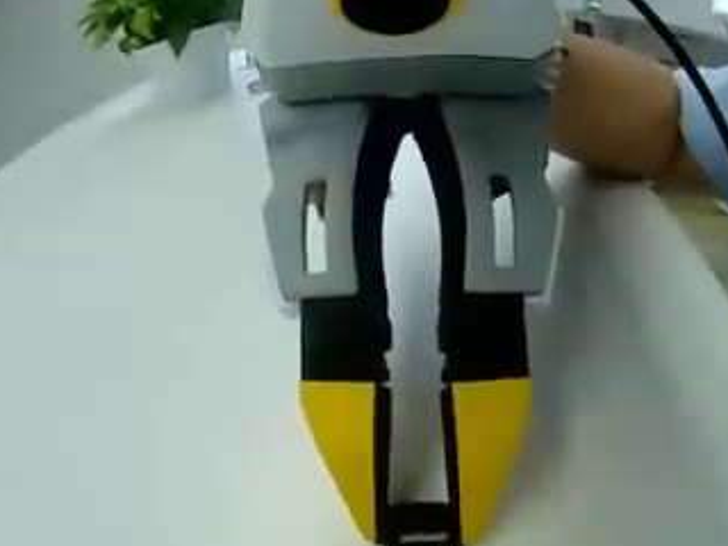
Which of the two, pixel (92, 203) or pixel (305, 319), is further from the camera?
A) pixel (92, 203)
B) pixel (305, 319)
A
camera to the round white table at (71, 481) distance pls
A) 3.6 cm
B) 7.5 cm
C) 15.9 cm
C
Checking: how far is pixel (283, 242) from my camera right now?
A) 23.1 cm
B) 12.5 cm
B
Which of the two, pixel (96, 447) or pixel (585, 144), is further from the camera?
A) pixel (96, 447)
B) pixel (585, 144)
B
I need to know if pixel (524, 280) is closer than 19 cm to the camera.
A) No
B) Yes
B
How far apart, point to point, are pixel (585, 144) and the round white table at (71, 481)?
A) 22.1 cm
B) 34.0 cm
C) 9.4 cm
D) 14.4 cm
B
